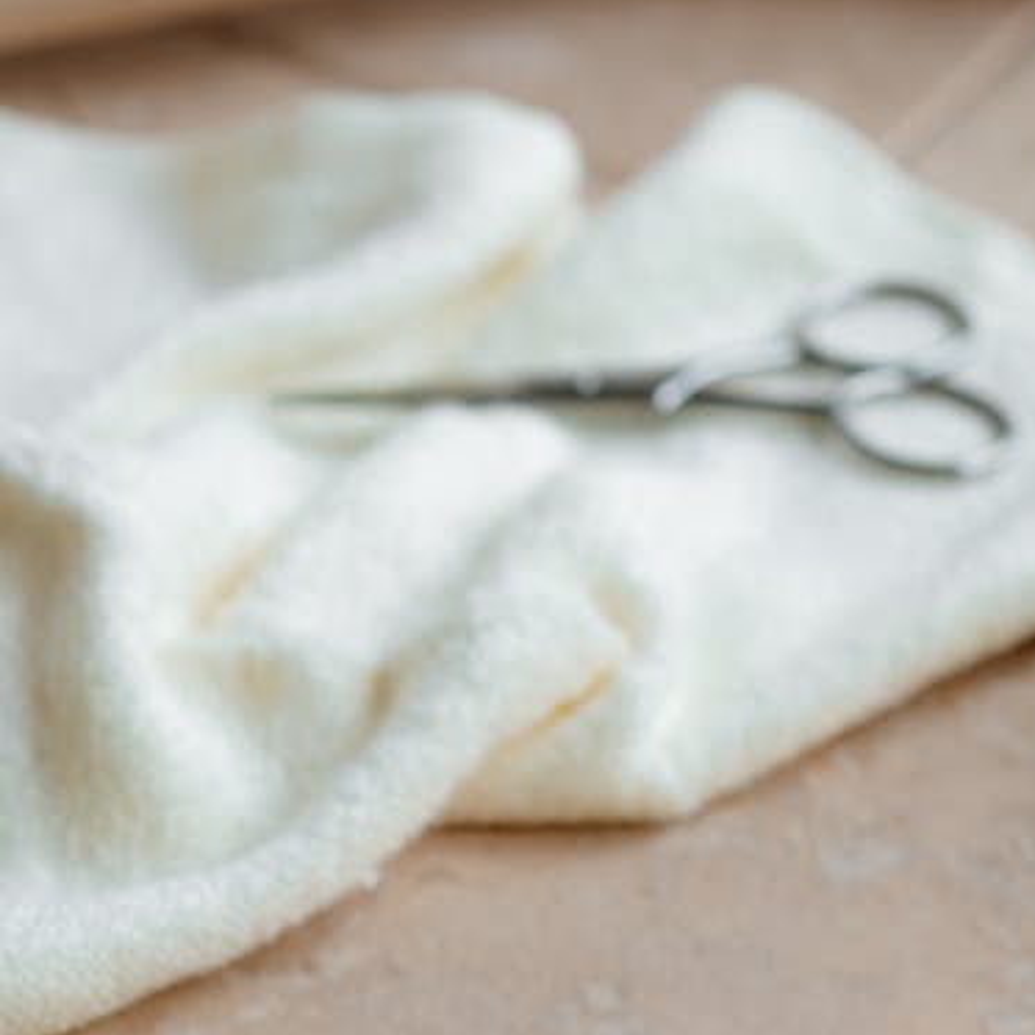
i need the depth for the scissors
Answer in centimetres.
73.7
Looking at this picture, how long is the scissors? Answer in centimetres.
9.3
